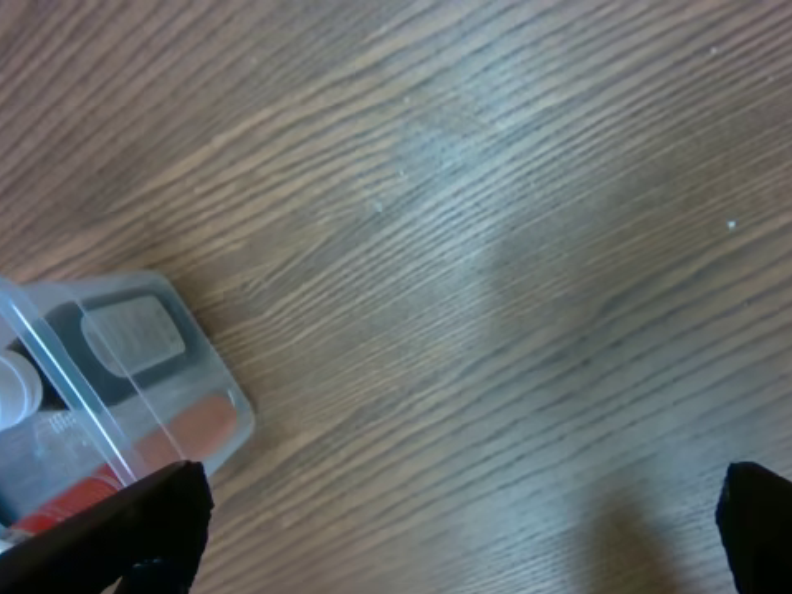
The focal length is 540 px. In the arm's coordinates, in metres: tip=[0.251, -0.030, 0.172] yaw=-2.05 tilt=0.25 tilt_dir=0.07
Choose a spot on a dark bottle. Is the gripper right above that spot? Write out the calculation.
Dark bottle: pixel (128, 336)
Spot straight below the gripper: (506, 288)
Error right in the picture ≈ -0.175 m
Error up in the picture ≈ -0.020 m
Picture right, in the arm's axes = (cos(yaw), sin(yaw)) = (cos(-2.05), sin(-2.05)) = (-0.461, -0.887)
Picture up, in the arm's axes = (-sin(yaw), cos(yaw)) = (0.887, -0.461)
Move = error right × picture right + error up × picture up = -0.175 × (-0.461, -0.887) + (-0.020) × (0.887, -0.461) = (0.063, 0.164) m
Goal = tip + move = (0.251, -0.030) + (0.063, 0.164) = (0.314, 0.134) m
Distance to move = √(0.063² + 0.164²) = 0.176 m
Lined up (within 0.02 m)? 0.176 ≥ 0.02, so no
